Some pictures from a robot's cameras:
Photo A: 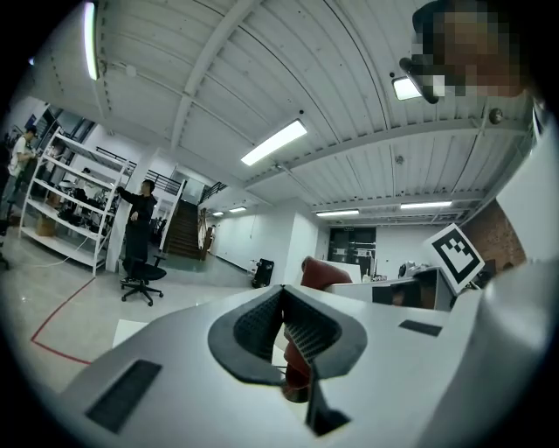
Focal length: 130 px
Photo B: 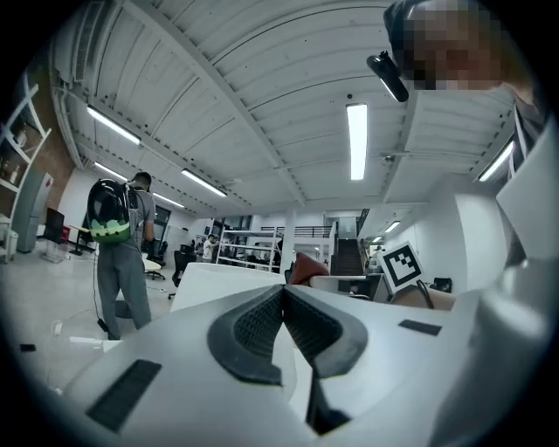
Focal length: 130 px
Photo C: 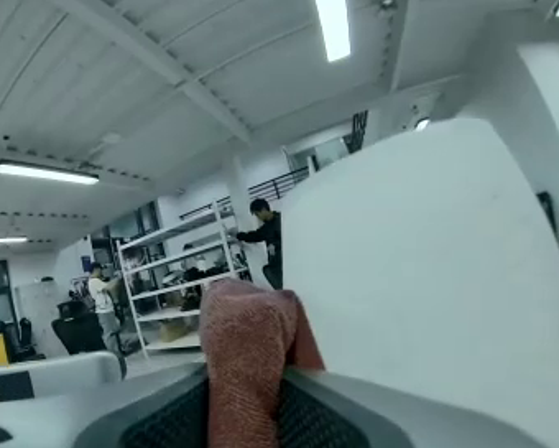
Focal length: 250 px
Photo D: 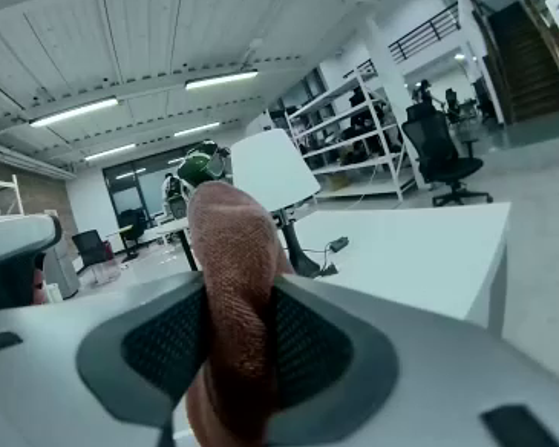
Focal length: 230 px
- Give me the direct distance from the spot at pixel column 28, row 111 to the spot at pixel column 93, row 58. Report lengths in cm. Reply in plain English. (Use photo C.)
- It's about 86 cm.
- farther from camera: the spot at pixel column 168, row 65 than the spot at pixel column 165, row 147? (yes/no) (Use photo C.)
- no
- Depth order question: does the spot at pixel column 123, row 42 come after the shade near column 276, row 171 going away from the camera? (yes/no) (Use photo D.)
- yes
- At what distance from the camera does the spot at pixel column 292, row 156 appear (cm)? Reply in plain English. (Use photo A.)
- About 228 cm from the camera.
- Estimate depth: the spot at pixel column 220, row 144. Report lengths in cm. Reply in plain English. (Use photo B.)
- 203 cm.
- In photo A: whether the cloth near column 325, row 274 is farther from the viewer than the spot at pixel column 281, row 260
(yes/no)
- no
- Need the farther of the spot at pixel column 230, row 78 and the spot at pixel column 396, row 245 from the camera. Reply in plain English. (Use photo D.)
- The farther one is the spot at pixel column 230, row 78.
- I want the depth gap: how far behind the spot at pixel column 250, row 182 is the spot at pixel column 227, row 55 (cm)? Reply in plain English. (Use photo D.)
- About 233 cm.
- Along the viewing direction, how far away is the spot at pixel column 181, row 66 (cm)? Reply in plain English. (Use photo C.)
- About 191 cm.
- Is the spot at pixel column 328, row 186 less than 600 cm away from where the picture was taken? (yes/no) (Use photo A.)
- yes
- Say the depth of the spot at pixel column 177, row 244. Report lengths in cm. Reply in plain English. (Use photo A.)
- About 388 cm from the camera.
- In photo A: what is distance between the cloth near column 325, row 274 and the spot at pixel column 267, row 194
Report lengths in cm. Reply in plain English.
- I'd say 390 cm.
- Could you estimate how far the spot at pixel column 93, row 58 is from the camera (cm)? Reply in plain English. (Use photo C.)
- The camera is 143 cm from the spot at pixel column 93, row 58.
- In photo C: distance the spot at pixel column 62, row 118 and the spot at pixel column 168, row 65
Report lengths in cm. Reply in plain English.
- Best guess: 125 cm.
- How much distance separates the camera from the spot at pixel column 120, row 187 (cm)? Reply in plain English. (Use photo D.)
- The camera is 431 cm from the spot at pixel column 120, row 187.
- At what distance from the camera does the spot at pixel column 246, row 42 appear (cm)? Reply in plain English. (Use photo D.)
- About 263 cm from the camera.
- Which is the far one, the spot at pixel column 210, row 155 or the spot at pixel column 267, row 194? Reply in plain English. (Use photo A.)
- Farther: the spot at pixel column 267, row 194
